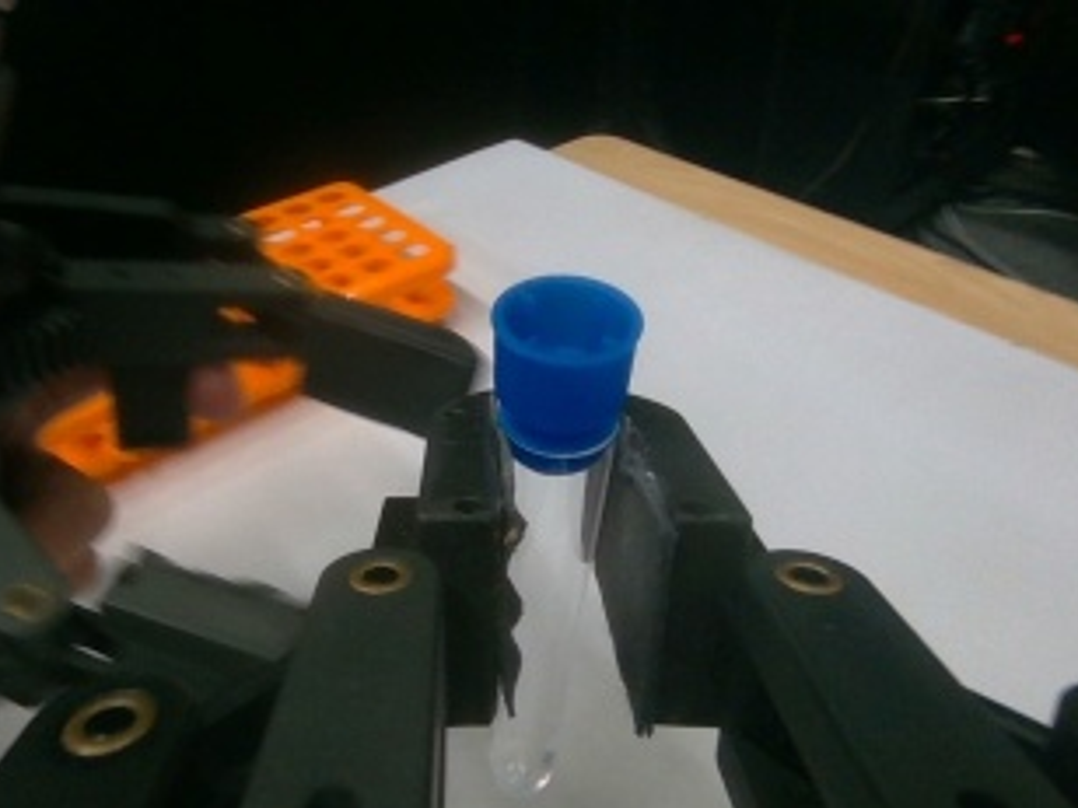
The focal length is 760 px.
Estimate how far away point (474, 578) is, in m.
0.073
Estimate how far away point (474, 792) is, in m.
0.235
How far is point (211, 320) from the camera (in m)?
0.152
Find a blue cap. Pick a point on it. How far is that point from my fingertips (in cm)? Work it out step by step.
Where the fingertips would meet: at (534, 462), depth ≈ 11.2 cm
Blue cap: at (565, 320), depth ≈ 7.3 cm
Forward = object depth - fingertip depth = 7.3 - 11.2 = -3.9 cm
Right of the fingertips ≈ 0.0 cm
Down from the fingertips ≈ -1.6 cm
Distance = √(forward² + right² + down²) = √((-3.9)² + 0.0² + (-1.6)²) = 4.2 cm
